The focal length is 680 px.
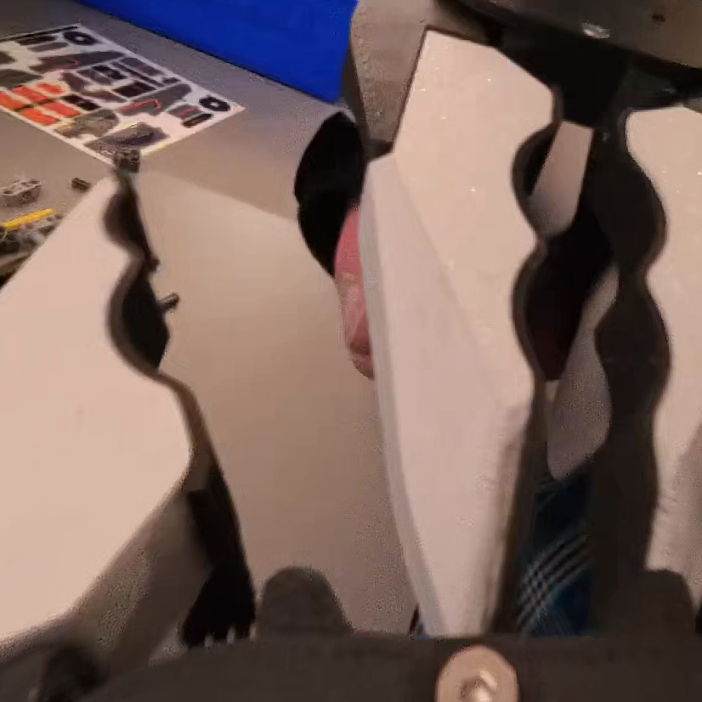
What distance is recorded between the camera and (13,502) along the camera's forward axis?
78 millimetres

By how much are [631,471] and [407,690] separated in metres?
0.037

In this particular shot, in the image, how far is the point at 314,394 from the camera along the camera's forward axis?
356mm

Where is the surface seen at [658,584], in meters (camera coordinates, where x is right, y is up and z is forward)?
(0.027, -0.020, 0.060)

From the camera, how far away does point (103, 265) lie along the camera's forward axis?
106 mm

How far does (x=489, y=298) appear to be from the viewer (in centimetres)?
8.3

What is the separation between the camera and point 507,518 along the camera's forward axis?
0.072 meters

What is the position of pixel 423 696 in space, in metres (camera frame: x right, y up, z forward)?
(0.006, -0.024, 0.055)

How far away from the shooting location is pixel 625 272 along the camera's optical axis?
114mm

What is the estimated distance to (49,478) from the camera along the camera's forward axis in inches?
3.12

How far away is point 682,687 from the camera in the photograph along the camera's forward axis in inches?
2.02

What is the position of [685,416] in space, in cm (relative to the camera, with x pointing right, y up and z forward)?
(4.0, -0.8, 7.7)

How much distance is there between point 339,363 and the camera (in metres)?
0.377
